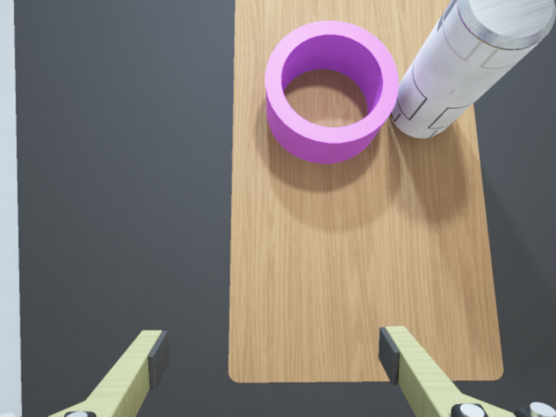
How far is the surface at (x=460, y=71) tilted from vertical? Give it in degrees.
0
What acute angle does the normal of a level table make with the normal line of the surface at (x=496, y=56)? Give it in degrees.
90
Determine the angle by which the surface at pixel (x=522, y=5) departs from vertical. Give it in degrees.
90
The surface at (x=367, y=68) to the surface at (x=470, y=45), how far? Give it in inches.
4.2
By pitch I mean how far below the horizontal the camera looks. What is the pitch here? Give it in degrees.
78
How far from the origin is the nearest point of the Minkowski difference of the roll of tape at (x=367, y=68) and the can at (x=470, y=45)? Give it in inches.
0.2
